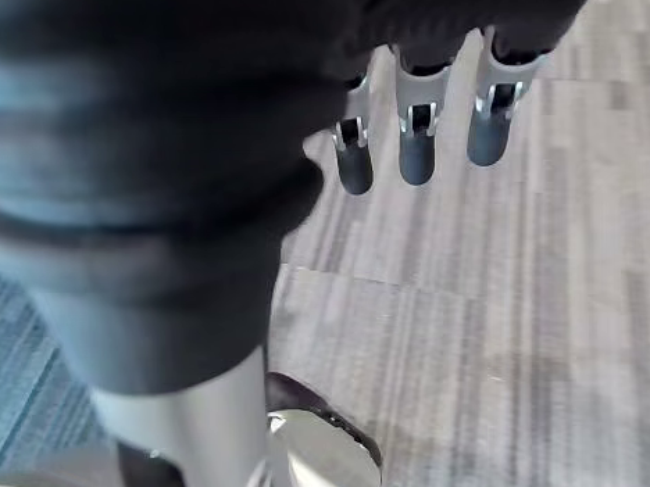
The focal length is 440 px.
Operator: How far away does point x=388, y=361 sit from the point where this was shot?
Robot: approximately 540 millimetres
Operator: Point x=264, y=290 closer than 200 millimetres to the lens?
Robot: yes
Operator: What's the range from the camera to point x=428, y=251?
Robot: approximately 610 millimetres
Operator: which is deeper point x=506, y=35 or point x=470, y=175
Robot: point x=470, y=175
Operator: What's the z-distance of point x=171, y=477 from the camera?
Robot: approximately 107 millimetres
